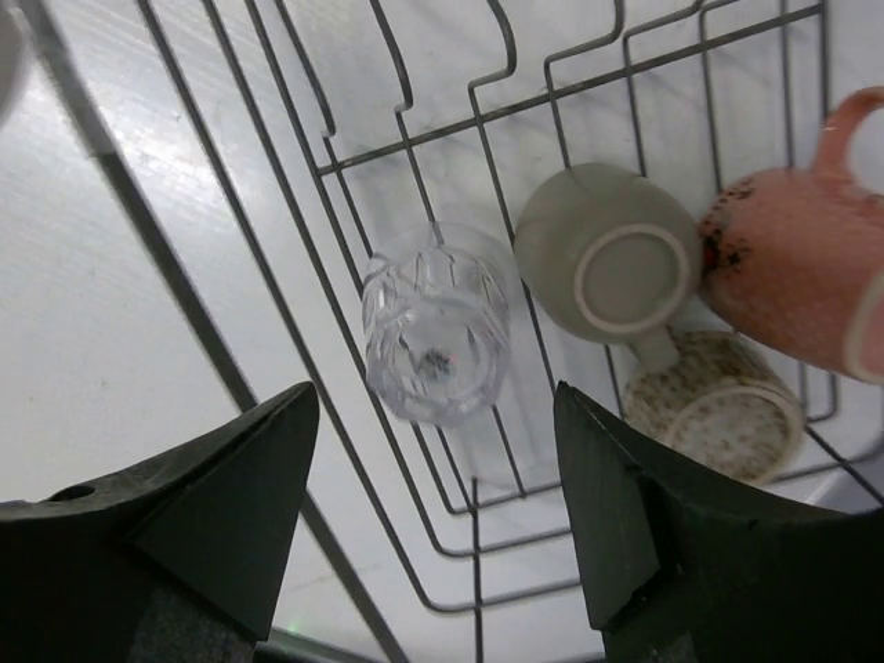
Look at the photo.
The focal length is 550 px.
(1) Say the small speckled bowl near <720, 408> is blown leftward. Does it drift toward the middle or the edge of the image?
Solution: the middle
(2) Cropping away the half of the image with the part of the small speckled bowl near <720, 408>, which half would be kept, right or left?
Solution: left
